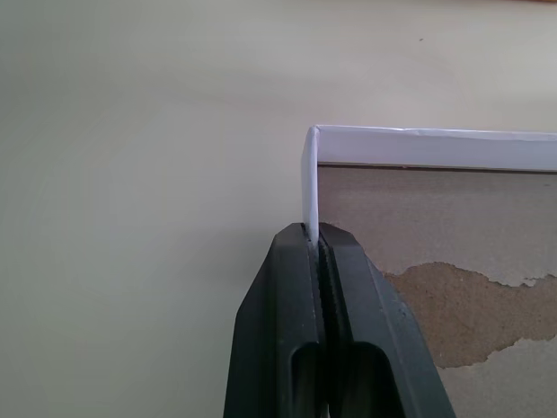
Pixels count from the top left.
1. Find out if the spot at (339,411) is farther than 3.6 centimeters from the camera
yes
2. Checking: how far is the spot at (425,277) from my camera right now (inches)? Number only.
4.0
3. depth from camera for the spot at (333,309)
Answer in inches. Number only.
2.4
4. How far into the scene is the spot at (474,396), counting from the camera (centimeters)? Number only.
8.9
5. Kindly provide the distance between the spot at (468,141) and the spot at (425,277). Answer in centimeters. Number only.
4.2
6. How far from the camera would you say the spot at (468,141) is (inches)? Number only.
4.1
